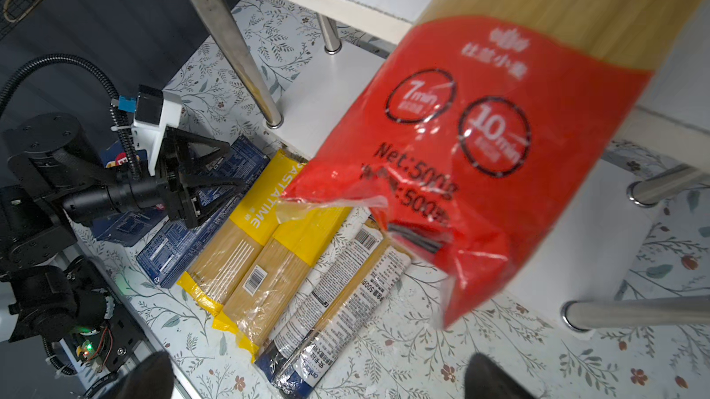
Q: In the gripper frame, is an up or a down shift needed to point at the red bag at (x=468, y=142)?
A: up
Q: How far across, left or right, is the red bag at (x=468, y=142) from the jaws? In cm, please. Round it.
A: 4 to the right
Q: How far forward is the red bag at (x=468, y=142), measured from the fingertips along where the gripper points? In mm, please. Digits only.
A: 17
